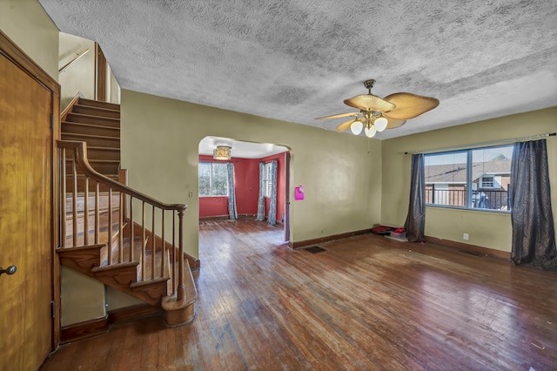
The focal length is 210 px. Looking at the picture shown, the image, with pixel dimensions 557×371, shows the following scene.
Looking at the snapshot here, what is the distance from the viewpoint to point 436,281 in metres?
2.86

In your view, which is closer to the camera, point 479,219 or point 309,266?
point 309,266

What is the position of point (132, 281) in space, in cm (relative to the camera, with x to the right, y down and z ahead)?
(-136, 89, 196)

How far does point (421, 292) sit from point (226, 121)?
3649mm

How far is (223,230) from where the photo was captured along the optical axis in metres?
5.93

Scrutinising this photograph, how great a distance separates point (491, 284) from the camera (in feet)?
9.16

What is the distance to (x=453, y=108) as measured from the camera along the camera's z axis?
3.33 meters

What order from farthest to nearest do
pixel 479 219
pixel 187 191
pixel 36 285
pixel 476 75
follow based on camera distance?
pixel 479 219 → pixel 187 191 → pixel 476 75 → pixel 36 285

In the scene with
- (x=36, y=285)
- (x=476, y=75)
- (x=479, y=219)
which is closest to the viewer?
(x=36, y=285)

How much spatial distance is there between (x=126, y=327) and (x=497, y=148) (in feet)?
20.1

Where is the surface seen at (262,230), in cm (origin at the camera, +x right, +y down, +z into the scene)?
(-46, 128, 600)

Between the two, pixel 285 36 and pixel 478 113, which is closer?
pixel 285 36

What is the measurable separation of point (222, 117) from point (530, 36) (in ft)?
11.3

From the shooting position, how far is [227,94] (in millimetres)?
2898

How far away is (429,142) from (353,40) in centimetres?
400

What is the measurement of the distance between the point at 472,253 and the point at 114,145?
651 centimetres

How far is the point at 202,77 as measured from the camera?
97.4 inches

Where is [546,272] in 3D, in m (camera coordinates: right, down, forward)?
(4.04, 1.31, 3.18)

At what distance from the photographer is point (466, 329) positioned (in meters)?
1.92

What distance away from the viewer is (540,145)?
337 cm

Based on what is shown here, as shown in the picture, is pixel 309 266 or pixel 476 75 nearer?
pixel 476 75

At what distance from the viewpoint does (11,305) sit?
124 cm

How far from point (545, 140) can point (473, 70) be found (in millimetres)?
2469
